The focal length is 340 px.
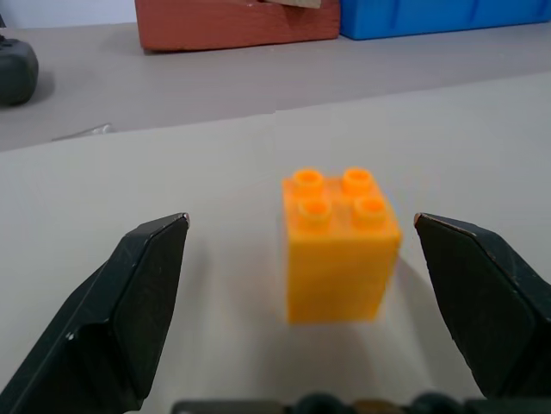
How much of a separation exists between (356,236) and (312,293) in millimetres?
24

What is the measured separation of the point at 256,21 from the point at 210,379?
36.1 cm

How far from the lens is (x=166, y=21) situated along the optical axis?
0.33 meters

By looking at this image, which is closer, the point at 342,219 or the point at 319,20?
the point at 342,219

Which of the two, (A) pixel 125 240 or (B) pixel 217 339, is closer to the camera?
(A) pixel 125 240

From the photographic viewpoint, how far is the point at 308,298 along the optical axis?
0.332ft

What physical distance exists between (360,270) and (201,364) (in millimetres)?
54

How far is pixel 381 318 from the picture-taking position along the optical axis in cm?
11.0

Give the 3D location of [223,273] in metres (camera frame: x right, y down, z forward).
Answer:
(-0.019, 0.024, 0.124)

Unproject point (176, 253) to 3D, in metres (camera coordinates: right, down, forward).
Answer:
(-0.027, 0.012, 0.093)

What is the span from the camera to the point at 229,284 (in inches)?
4.73

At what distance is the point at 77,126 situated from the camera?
0.23m

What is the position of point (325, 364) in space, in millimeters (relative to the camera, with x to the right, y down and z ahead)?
(15, 46, 99)

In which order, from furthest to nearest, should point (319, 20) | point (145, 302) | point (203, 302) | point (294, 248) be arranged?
point (319, 20) > point (203, 302) > point (294, 248) > point (145, 302)

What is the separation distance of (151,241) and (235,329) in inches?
1.85

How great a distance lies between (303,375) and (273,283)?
0.03 m

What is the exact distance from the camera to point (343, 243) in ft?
0.29

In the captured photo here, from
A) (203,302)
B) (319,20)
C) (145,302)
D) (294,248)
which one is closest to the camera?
(145,302)

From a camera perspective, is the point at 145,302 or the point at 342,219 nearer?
the point at 145,302

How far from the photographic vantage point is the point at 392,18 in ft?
1.28

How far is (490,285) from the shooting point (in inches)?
2.69

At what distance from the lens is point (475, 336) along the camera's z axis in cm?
7.2

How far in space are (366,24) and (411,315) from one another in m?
0.37
